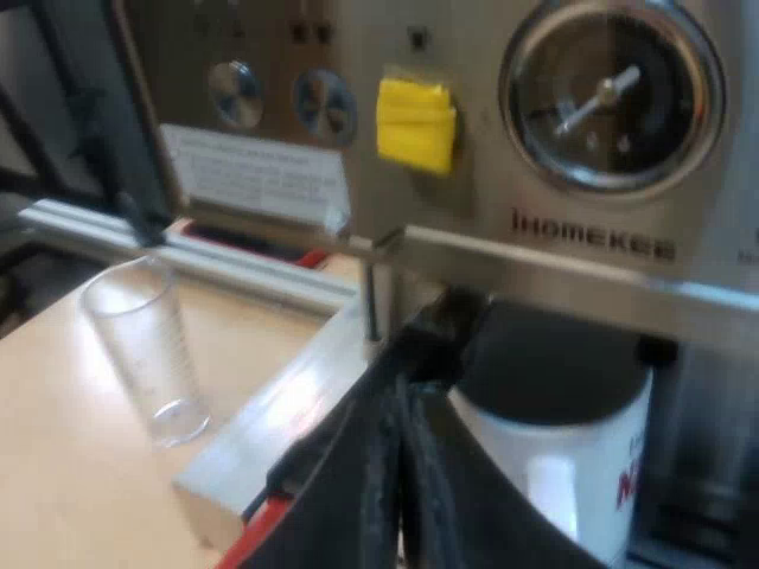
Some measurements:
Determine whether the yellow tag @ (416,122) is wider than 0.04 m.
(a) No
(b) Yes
a
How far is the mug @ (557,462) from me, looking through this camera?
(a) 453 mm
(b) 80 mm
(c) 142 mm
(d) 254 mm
d
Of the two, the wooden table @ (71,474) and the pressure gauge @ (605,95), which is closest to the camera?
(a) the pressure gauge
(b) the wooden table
a
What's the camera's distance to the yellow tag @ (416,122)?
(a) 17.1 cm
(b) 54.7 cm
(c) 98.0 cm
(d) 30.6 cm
a
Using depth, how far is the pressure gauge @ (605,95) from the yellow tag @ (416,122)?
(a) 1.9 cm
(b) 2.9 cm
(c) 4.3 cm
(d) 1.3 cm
c
